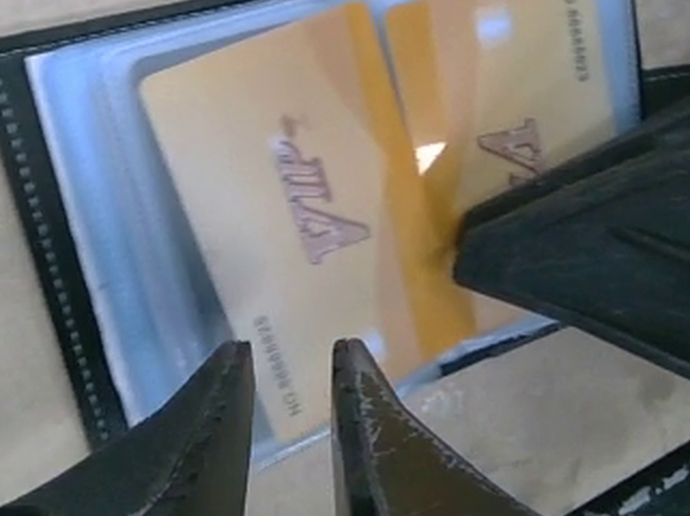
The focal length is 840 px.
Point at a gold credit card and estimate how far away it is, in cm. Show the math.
Pixel: (280, 134)
Edge pixels: (207, 260), (419, 184)
Size in pixels = sqrt((419 - 207)^2 + (260 - 184)^2) = 225 px
True size: about 5.2 cm
Distance from the camera = focal length * true size / size in pixels = 840 * 5.2 / 225 = 19.4 cm
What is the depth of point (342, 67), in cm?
18.2
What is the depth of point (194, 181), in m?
0.172
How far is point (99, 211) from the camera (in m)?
0.165
